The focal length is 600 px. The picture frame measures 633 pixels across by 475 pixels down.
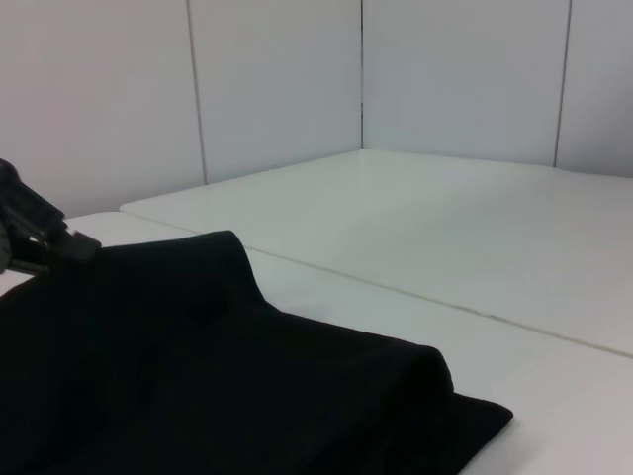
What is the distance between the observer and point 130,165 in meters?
0.906

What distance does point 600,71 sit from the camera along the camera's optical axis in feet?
3.013

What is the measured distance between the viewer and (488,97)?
1.046 metres

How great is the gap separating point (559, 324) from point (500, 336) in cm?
5.3

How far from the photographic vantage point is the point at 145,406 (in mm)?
361

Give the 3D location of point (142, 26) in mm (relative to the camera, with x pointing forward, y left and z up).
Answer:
(874, 259, 307)

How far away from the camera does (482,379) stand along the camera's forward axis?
0.387 m

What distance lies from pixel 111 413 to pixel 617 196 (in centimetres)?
73.3

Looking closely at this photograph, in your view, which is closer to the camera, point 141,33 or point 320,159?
point 141,33

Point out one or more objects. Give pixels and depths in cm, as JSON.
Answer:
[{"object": "raised cloth", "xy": [199, 346], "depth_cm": 40.8}]

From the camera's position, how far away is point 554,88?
3.185 feet

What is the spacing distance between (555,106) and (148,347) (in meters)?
0.816

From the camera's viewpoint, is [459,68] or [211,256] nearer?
[211,256]

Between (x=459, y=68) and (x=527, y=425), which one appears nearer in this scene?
(x=527, y=425)

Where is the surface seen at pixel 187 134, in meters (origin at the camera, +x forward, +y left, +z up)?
(0.961, 0.216, 0.167)

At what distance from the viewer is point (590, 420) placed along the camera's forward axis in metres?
0.343

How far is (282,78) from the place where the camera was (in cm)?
106.7

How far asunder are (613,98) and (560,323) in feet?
1.948
